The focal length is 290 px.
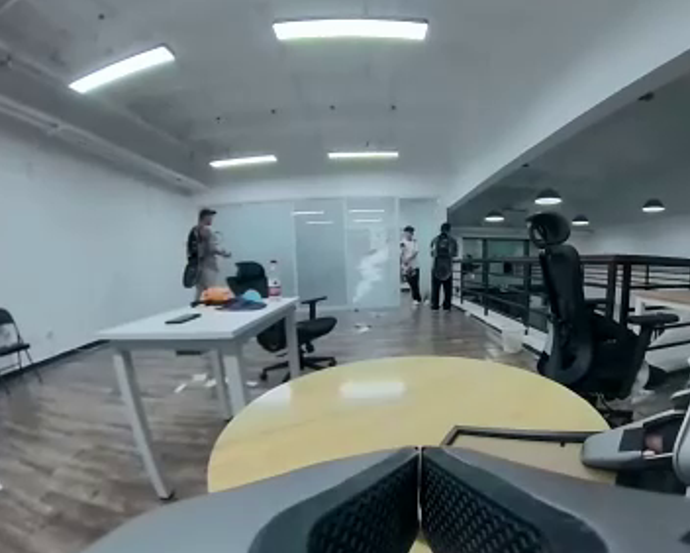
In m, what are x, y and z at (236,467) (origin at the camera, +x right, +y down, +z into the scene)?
(-0.153, 0.244, 0.346)

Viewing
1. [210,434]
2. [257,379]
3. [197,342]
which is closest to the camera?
[197,342]

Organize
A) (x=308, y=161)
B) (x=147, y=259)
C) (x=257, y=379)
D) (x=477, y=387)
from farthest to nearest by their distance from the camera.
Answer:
(x=308, y=161) → (x=147, y=259) → (x=257, y=379) → (x=477, y=387)

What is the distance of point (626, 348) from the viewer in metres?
0.846

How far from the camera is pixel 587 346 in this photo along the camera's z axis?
0.944 m

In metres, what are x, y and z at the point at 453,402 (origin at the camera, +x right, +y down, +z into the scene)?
(0.185, 0.224, 0.466)

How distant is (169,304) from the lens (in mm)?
5550

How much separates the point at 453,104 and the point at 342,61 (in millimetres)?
2078

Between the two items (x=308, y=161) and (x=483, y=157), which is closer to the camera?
(x=483, y=157)

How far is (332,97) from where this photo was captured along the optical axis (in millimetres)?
4647

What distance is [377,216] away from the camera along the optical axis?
580.5 centimetres

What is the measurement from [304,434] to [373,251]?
5.486 m

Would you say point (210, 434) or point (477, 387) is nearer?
point (477, 387)

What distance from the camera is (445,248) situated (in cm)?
498.1

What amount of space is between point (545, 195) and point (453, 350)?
388.6 centimetres

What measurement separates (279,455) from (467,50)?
444.6cm

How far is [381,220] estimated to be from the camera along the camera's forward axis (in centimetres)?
579.4

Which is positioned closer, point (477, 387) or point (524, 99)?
point (477, 387)

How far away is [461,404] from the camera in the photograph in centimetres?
45.8

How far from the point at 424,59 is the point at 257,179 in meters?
3.917

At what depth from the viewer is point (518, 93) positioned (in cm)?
274.6

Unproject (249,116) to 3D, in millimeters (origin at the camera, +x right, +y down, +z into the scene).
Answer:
(-1826, -2922, 5266)

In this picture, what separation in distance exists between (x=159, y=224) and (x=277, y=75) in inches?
132.79
